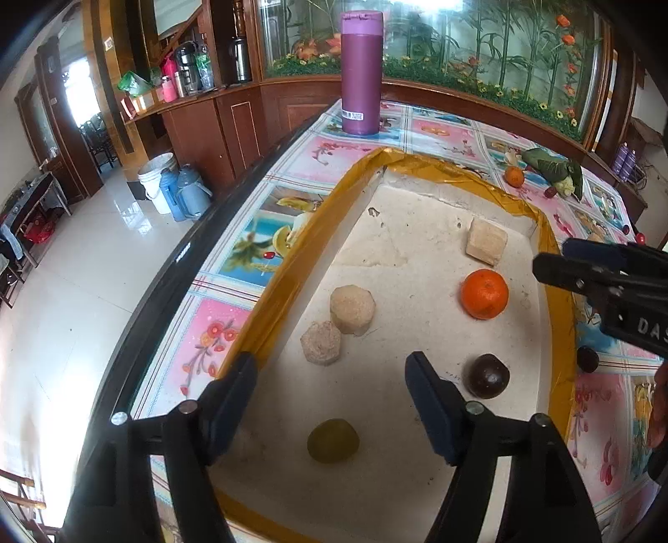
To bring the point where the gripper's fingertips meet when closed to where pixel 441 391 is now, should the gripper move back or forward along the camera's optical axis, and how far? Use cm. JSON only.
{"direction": "back", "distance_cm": 5.1}

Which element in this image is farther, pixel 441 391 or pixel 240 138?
pixel 240 138

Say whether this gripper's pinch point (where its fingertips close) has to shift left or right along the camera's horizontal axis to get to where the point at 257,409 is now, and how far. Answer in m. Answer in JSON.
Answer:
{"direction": "left", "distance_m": 0.041}

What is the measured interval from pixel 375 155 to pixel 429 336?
16.2 cm

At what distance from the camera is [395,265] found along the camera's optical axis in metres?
0.192

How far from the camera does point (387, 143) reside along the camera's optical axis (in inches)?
13.10

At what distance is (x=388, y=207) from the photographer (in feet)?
0.748

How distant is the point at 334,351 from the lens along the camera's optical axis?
0.137 metres

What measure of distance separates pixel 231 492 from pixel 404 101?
1.326 meters

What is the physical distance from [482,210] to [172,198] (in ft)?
5.245

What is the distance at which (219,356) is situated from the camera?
154 millimetres

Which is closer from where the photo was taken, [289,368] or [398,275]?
[289,368]

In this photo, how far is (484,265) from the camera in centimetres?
19.1

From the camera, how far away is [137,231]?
1.447 m

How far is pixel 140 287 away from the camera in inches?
45.37

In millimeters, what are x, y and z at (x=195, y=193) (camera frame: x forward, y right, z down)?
(1240, -761, -533)

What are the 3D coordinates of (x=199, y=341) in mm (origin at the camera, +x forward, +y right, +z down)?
(160, -91, 37)

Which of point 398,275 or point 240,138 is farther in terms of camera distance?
point 240,138

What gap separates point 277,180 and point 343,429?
249mm

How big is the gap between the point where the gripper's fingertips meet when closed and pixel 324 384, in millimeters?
24

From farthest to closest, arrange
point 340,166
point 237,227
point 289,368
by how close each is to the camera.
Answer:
point 340,166 > point 237,227 > point 289,368

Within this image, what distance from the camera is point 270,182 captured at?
25.9cm

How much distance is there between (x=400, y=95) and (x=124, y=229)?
6.755 ft

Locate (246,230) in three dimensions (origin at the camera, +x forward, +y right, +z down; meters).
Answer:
(0.219, -0.076, -0.052)

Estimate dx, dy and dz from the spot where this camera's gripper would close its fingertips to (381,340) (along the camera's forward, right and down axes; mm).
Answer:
(27, 33, -2)

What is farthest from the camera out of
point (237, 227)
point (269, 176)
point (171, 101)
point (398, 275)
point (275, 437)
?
point (171, 101)
